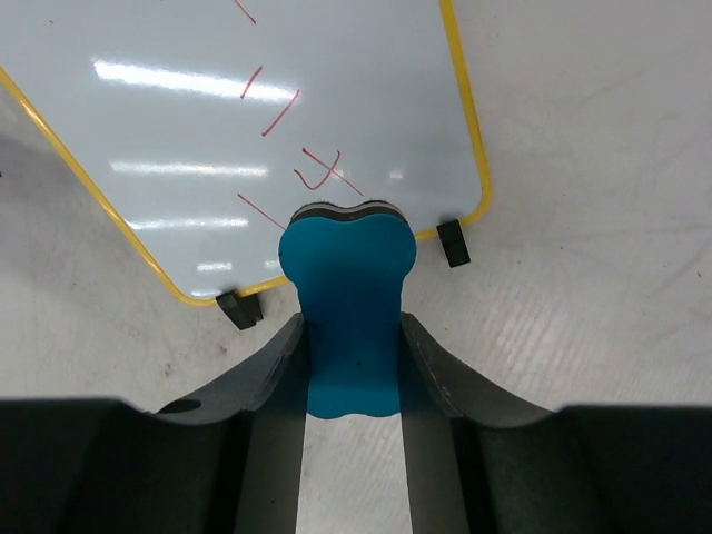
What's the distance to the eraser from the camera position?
13.0 centimetres
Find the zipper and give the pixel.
Not in this picture
